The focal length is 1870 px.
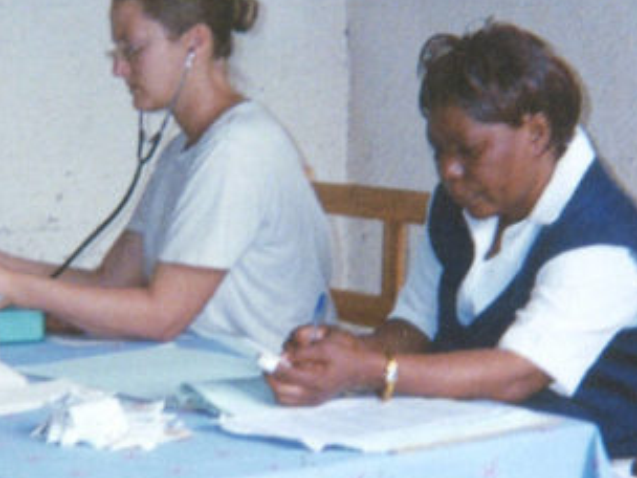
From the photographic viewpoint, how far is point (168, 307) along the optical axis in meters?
3.02

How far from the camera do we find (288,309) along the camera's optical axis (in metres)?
3.24

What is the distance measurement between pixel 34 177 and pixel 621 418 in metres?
1.96

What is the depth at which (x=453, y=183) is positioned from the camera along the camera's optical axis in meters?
2.66

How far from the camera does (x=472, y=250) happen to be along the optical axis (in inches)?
110

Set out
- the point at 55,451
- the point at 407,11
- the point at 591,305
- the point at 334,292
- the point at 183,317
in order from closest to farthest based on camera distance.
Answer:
the point at 55,451
the point at 591,305
the point at 183,317
the point at 334,292
the point at 407,11

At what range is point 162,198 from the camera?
11.0ft

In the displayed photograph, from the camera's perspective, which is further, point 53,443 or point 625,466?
point 625,466

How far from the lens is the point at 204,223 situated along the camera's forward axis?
305 cm

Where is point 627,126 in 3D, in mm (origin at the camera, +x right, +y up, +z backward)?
(681, 247, -4180)

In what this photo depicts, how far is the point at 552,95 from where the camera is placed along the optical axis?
8.62 feet

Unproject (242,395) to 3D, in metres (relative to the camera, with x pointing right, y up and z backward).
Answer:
(-0.10, -0.20, -2.41)

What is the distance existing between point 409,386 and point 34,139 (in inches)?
79.8

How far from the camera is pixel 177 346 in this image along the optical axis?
2.88 m

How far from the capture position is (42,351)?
289 cm

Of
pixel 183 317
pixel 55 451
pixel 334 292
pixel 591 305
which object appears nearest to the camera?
pixel 55 451

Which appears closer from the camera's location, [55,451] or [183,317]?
[55,451]

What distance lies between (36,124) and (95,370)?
1676 mm

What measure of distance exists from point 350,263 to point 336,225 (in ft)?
0.36

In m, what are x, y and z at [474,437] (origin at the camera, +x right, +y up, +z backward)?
(0.18, -0.23, -2.21)

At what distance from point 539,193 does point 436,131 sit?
0.17 meters

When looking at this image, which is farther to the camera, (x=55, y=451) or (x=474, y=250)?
(x=474, y=250)

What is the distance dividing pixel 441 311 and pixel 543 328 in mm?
415
